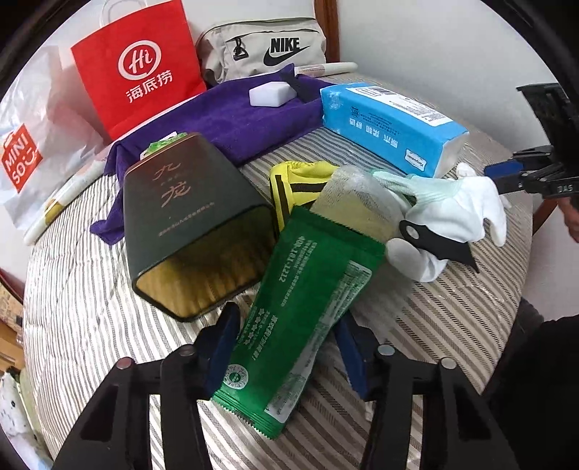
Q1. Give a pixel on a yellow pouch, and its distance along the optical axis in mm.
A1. (300, 184), 172 millimeters

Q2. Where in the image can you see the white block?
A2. (271, 94)

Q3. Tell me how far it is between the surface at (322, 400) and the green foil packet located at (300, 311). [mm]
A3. 56 millimeters or so.

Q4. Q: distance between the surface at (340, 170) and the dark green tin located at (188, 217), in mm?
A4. Around 88 millimeters.

